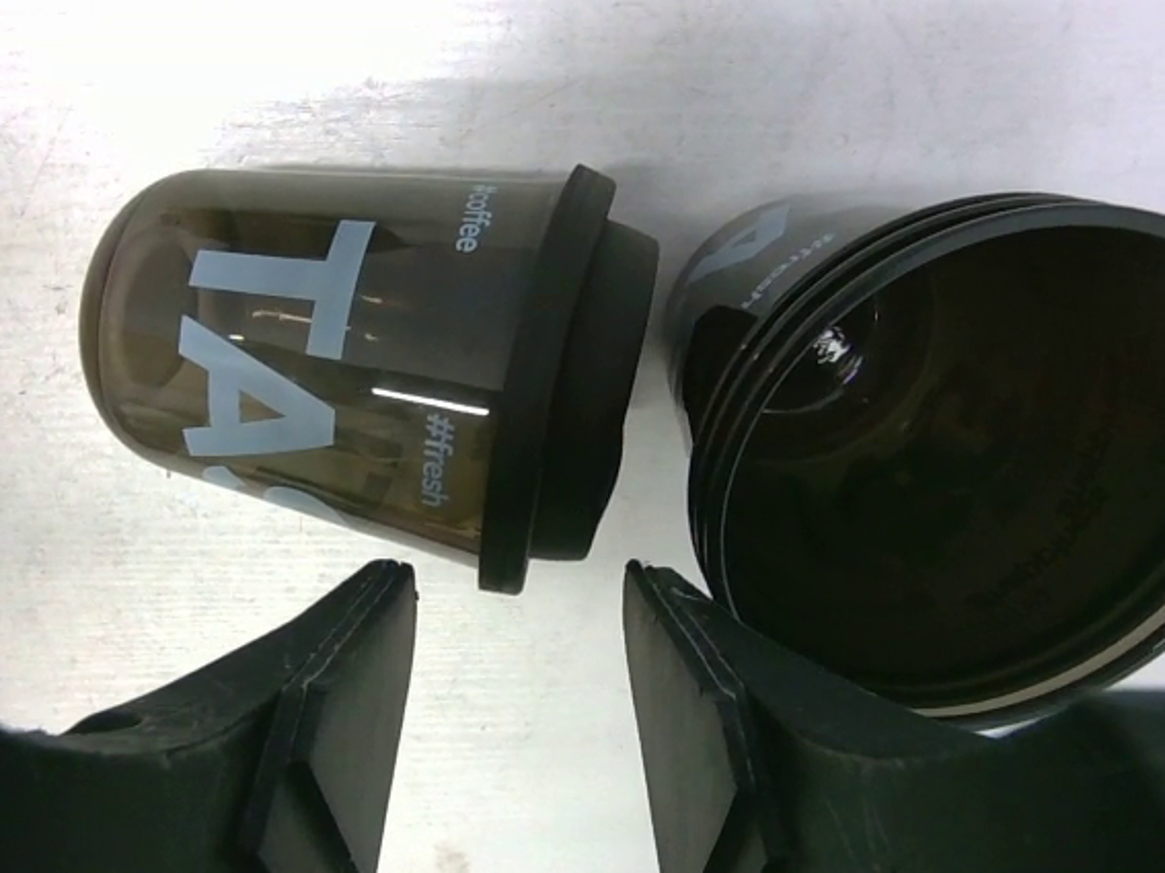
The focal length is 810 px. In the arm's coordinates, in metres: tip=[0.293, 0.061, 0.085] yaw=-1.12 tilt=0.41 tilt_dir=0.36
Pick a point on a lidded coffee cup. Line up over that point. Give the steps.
Lidded coffee cup: pixel (344, 381)
Spot straight below the gripper: (505, 540)
Offset right in the picture ≈ -0.026 m
Offset up in the picture ≈ 0.034 m
Picture right, in the arm's axes = (cos(yaw), sin(yaw)) = (cos(-1.12), sin(-1.12)) = (0.436, -0.900)
Picture up, in the arm's axes = (-sin(yaw), cos(yaw)) = (0.900, 0.436)
Move = offset right × picture right + offset up × picture up = -0.026 × (0.436, -0.900) + 0.034 × (0.900, 0.436) = (0.019, 0.038) m
Goal = tip + move = (0.293, 0.061) + (0.019, 0.038) = (0.312, 0.099) m
Distance to move = √(0.019² + 0.038²) = 0.042 m
Lined up before the move (within 0.02 m)? 0.042 ≥ 0.02, so no
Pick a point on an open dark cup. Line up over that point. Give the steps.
Open dark cup: pixel (937, 465)
Spot straight below the gripper: (505, 540)
Offset right in the picture ≈ 0.095 m
Offset up in the picture ≈ 0.001 m
Picture right, in the arm's axes = (cos(yaw), sin(yaw)) = (cos(-1.12), sin(-1.12)) = (0.436, -0.900)
Picture up, in the arm's axes = (-sin(yaw), cos(yaw)) = (0.900, 0.436)
Move = offset right × picture right + offset up × picture up = 0.095 × (0.436, -0.900) + 0.001 × (0.900, 0.436) = (0.042, -0.085) m
Goal = tip + move = (0.293, 0.061) + (0.042, -0.085) = (0.335, -0.024) m
Distance to move = √(0.042² + (-0.085)²) = 0.095 m
Lined up before the move (within 0.02 m)? 0.095 ≥ 0.02, so no
